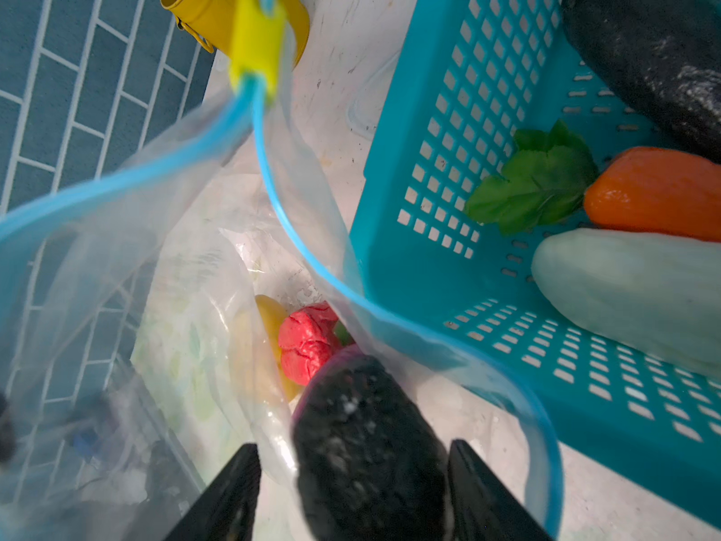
- farther one between the spot at (91, 102) and the spot at (576, 204): spot at (91, 102)
- the spot at (664, 482) camera depth (m): 0.08
- the spot at (647, 57) observed depth (m): 0.15
